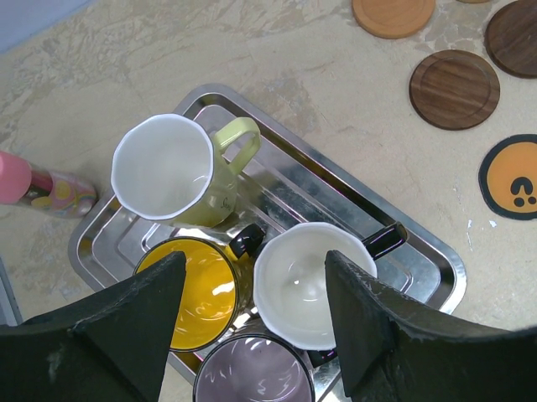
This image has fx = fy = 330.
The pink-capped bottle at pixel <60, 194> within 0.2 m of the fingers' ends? Nope
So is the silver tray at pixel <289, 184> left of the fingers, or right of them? Right
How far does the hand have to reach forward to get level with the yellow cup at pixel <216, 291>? About 7.5 cm
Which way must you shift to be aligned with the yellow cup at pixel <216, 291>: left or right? Left
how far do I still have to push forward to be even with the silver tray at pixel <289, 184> About 16.6 cm
